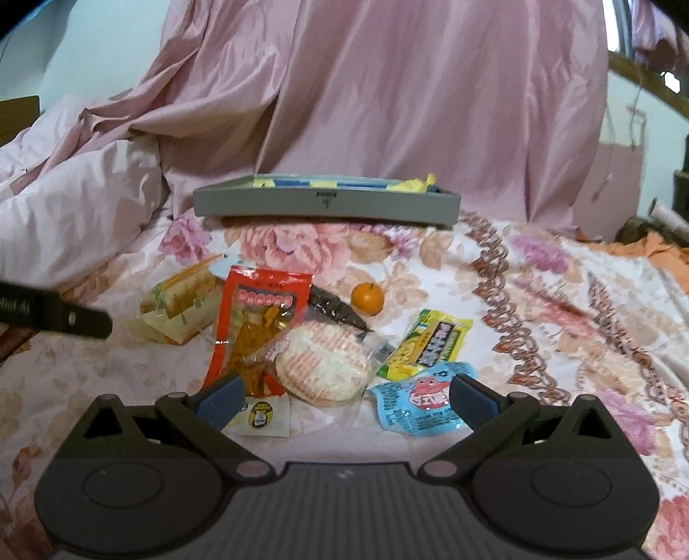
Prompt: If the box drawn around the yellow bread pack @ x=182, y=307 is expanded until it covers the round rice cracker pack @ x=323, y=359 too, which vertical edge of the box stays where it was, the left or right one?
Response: left

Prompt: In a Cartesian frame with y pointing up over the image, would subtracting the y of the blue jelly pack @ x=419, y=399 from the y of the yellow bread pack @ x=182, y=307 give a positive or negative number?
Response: positive

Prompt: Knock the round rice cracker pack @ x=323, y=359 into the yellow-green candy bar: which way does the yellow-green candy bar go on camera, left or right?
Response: right

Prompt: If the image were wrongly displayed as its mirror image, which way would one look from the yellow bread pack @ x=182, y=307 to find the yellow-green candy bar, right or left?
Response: left

